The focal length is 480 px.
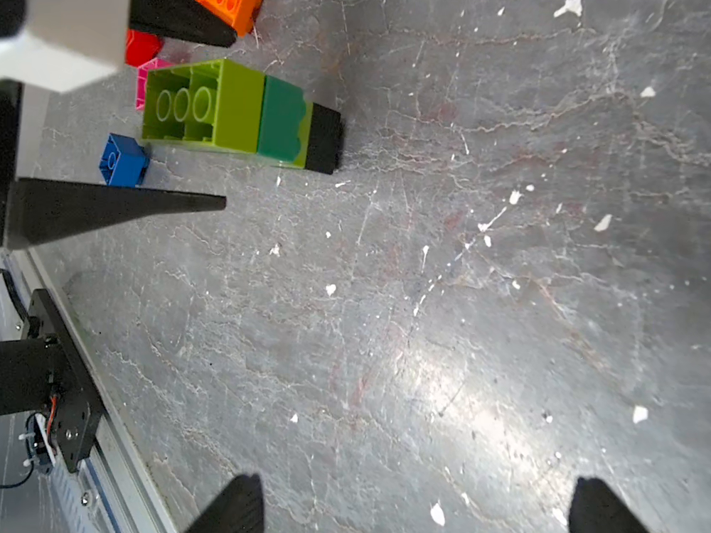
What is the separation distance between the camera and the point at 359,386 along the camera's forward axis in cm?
24.7

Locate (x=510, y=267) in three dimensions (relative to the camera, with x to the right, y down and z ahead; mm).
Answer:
(64, 0, 188)

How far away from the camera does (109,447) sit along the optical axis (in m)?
0.446

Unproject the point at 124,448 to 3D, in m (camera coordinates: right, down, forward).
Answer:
(-0.179, 0.133, 0.428)

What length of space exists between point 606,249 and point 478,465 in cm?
9.8

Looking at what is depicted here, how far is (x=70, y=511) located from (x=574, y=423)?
483 mm

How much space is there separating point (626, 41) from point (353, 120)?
139mm

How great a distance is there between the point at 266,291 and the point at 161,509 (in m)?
0.184

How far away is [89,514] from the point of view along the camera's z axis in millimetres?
458

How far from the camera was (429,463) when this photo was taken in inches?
8.49

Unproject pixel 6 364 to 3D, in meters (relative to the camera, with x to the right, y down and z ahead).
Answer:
(-0.302, 0.078, 0.483)

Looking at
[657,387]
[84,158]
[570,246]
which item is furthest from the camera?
[84,158]

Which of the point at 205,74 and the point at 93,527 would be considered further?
the point at 93,527

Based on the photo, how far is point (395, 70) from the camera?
0.765 feet

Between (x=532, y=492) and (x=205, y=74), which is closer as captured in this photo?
(x=532, y=492)

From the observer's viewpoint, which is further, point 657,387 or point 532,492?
point 532,492

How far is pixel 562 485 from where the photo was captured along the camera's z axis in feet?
0.569

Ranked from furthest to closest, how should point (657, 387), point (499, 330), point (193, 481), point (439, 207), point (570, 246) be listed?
point (193, 481) → point (439, 207) → point (499, 330) → point (570, 246) → point (657, 387)

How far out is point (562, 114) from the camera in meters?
0.173

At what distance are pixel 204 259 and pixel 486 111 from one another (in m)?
0.229

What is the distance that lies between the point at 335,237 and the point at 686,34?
0.588 feet

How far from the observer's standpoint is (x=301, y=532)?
0.898ft

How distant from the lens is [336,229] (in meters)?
0.261
